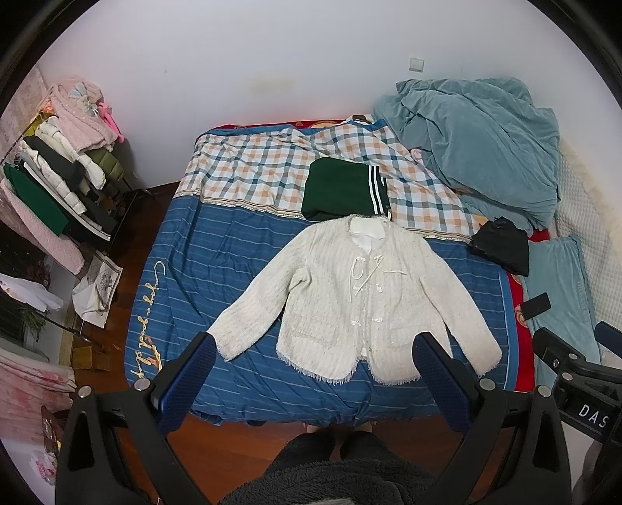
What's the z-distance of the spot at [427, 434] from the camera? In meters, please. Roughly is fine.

roughly 0.87 m

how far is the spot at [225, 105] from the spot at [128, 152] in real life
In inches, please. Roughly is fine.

roughly 39 in

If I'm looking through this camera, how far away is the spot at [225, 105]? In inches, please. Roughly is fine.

roughly 44 in

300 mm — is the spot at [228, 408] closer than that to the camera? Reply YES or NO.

NO

